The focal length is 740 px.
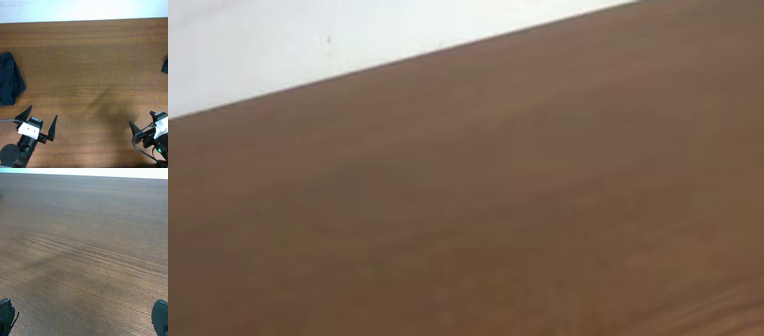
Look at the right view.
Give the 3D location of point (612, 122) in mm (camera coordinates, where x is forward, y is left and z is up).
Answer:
(512, -103, 32)

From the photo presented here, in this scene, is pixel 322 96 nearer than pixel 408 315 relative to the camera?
No

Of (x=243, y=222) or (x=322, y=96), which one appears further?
(x=322, y=96)

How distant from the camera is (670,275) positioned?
37.1cm

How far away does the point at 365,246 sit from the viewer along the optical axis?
425 mm

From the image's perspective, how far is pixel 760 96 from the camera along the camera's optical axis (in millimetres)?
522

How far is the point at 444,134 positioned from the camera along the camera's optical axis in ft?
1.73

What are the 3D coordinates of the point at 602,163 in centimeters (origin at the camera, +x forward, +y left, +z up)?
(47.0, -8.9, 0.3)

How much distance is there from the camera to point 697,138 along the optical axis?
481mm

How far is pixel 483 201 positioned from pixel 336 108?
188mm

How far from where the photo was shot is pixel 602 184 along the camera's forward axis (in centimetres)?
45.0

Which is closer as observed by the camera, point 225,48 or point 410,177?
point 410,177

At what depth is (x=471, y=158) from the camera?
49.5 centimetres

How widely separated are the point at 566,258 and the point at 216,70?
351 mm

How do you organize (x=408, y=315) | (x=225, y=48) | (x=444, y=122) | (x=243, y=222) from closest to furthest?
(x=408, y=315) < (x=243, y=222) < (x=444, y=122) < (x=225, y=48)

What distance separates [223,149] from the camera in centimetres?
54.7

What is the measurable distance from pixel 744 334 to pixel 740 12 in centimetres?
41.6

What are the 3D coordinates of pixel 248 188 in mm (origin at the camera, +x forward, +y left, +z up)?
(496, 143, -13)

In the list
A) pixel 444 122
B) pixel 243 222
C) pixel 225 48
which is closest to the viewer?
pixel 243 222

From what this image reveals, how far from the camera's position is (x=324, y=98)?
60.3 cm

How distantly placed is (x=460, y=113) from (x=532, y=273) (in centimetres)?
19.6

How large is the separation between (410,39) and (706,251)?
1.162 ft

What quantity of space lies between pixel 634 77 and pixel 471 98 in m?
0.13
